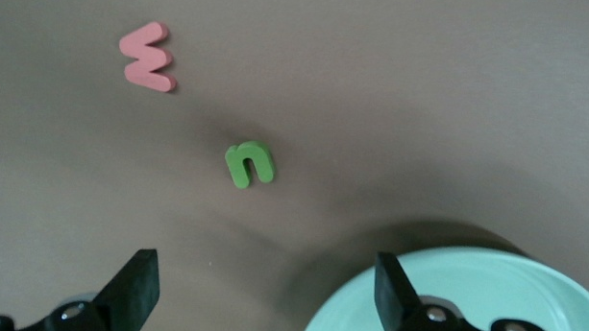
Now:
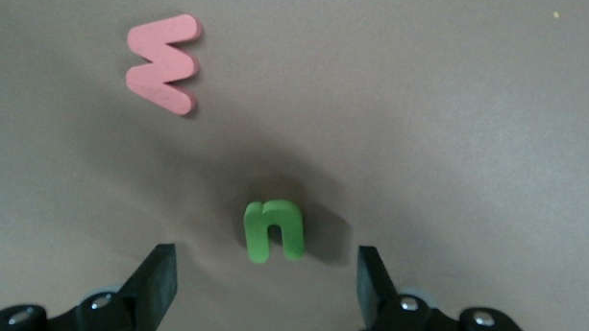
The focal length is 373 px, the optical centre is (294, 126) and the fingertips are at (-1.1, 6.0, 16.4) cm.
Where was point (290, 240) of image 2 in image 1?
[261, 168]
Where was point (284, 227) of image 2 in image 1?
[255, 159]
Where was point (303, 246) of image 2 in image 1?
[272, 171]
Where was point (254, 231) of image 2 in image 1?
[234, 165]
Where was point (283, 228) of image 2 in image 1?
[255, 160]
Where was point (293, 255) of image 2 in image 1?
[266, 178]
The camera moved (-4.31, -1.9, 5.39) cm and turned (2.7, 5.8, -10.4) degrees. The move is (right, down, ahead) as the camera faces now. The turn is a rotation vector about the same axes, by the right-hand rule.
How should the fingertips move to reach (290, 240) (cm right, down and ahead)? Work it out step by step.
Same point in image 1: (261, 168)
Lens distortion: small
With the camera's turn undone = (261, 168) rotated by (-2.7, -5.8, 10.4) degrees = (213, 176)
Shift in x = 213 − 290 = -77 px
Pixels from centre = 213 − 294 = -81 px
Depth = (focal length × move right − pixels from centre × move ahead) / shift = (373 × (-4.31) − (-81) × 5.39) / (-77) = (-1607.63 − (-436.59)) / (-77) = -1171.04 / (-77) = 15.2 cm
Right of the camera = (x − centre x) × depth / focal length = (290 − 294) × 15.2 / 373 = -0.2 cm
Down from the camera = (y − centre y) × depth / focal length = (240 − 126) × 15.2 / 373 = 4.6 cm
From the fingertips = (right, down, depth) − fingertips = (-0.2, 4.6, 15.2) − (-1.1, 6.0, 16.4) = (0.9, -1.4, -1.2) cm
Is that point where the fingertips would close? maybe
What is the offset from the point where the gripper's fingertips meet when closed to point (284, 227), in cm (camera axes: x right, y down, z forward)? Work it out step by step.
Same point in image 1: (255, 159)
Lens distortion: small
With the camera's turn undone = (255, 159) rotated by (-2.7, -5.8, 10.4) degrees = (209, 166)
Shift in x = 209 − 284 = -75 px
Pixels from centre = 209 − 294 = -85 px
Depth = (focal length × move right − pixels from centre × move ahead) / shift = (373 × (-4.31) − (-85) × 5.39) / (-75) = (-1607.63 − (-458.15)) / (-75) = -1149.48 / (-75) = 15.3 cm
Right of the camera = (x − centre x) × depth / focal length = (284 − 294) × 15.3 / 373 = -0.4 cm
Down from the camera = (y − centre y) × depth / focal length = (227 − 126) × 15.3 / 373 = 4.1 cm
From the fingertips = (right, down, depth) − fingertips = (-0.4, 4.1, 15.3) − (-1.1, 6.0, 16.4) = (0.7, -1.9, -1.1) cm
Is that point where the fingertips would close? no
